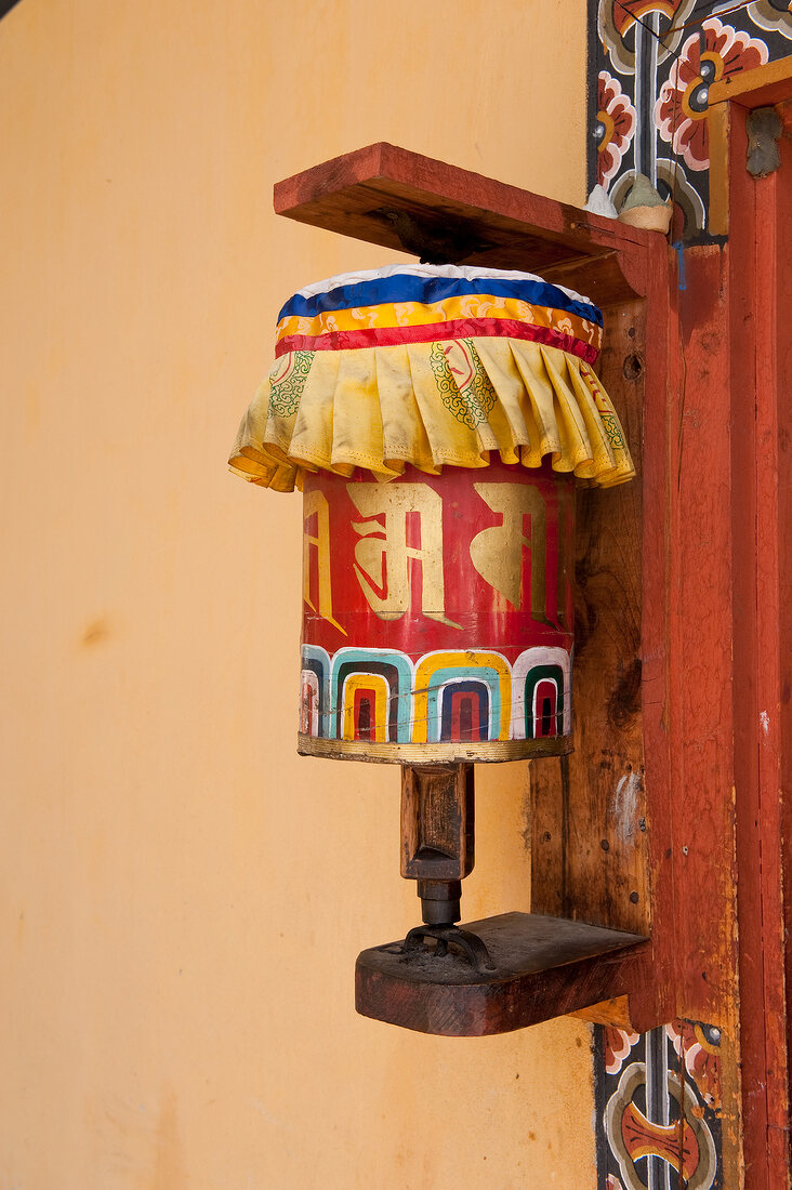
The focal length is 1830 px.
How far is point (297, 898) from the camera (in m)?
2.104
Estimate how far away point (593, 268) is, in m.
1.599
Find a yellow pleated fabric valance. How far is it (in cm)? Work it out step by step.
Pixel: (434, 380)
Edges: (259, 391), (591, 372)
Span in pixels = √((591 − 259)² + (391 − 372)²) = 333 px
Actual span ≈ 26.3 cm
Depth = focal length × actual span ÷ span in pixels = 1830 × 26.3 ÷ 333 = 144.5 cm
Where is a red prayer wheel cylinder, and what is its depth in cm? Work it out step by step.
Pixel: (438, 615)
Edges: (403, 762), (472, 468)
Span in pixels = √((472 − 403)² + (762 − 468)²) = 302 px
Actual span ≈ 24.1 cm
Depth = focal length × actual span ÷ span in pixels = 1830 × 24.1 ÷ 302 = 146.0 cm
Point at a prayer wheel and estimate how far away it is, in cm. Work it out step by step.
Pixel: (435, 504)
Edges: (432, 265), (435, 762)
Span in pixels = √((435 − 432)² + (762 − 265)²) = 497 px
Actual span ≈ 39.6 cm
Depth = focal length × actual span ÷ span in pixels = 1830 × 39.6 ÷ 497 = 145.8 cm
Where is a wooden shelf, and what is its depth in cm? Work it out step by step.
Pixel: (463, 217)
Edges: (281, 182), (660, 239)
Span in pixels = √((660 − 281)² + (239 − 182)²) = 383 px
Actual span ≈ 31.8 cm
Depth = focal length × actual span ÷ span in pixels = 1830 × 31.8 ÷ 383 = 151.9 cm
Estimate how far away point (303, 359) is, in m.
1.464
